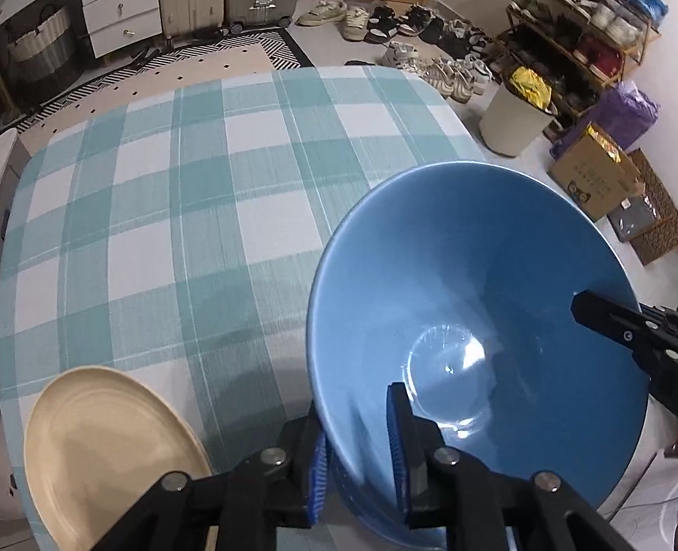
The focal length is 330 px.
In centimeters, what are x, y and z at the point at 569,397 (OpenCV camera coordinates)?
(12.8, 6.5, 14.2)

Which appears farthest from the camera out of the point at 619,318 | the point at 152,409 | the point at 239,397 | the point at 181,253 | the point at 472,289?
the point at 181,253

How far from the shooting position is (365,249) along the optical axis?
0.431 feet

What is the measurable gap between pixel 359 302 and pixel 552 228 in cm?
11.2

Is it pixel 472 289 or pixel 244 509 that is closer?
pixel 244 509

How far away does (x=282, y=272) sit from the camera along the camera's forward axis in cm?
31.0

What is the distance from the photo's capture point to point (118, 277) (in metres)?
0.280

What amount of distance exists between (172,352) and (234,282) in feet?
0.285

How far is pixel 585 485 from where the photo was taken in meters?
0.099

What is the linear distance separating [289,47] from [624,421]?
5.302 ft

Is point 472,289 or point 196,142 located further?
point 196,142

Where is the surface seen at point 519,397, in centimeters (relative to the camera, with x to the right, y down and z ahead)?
(10.4, 6.9, 16.2)

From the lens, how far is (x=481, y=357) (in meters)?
0.171

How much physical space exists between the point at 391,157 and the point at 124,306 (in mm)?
346

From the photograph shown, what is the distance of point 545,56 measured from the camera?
1133 millimetres

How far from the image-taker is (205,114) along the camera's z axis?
1.261 ft

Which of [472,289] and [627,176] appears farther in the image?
[627,176]

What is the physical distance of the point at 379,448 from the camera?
0.110 meters

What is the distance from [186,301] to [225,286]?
0.039m

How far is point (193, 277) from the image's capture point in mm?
294

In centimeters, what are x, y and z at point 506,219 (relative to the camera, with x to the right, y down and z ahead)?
(8.7, -3.1, 15.8)

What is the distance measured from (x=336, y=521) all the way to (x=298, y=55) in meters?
1.530

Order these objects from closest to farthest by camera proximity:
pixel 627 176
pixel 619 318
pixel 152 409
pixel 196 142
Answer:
pixel 619 318 → pixel 152 409 → pixel 196 142 → pixel 627 176
